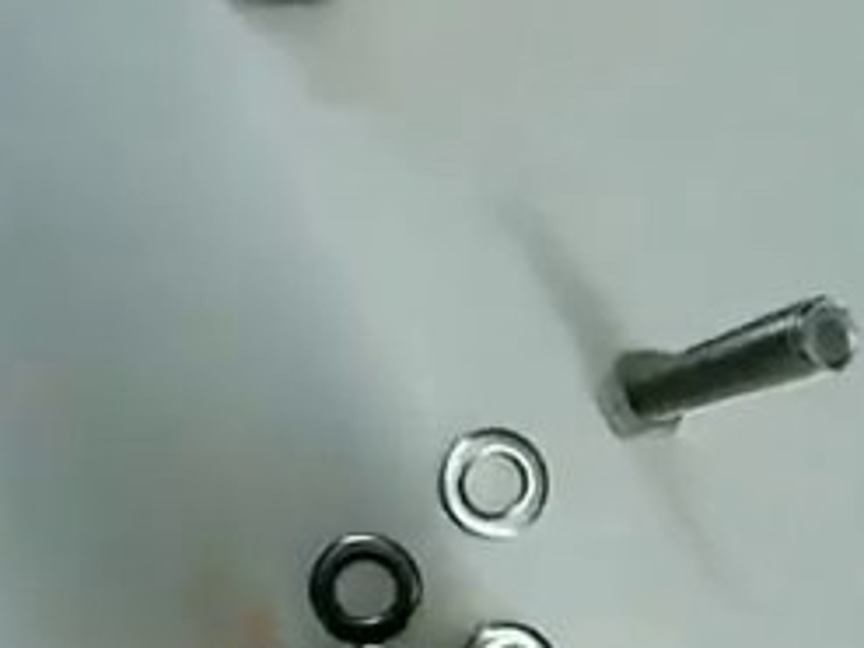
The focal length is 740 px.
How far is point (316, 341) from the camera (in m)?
0.131
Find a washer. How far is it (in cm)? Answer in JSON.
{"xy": [491, 450], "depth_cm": 12.8}
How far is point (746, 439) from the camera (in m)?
0.127
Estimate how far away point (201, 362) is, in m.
0.131
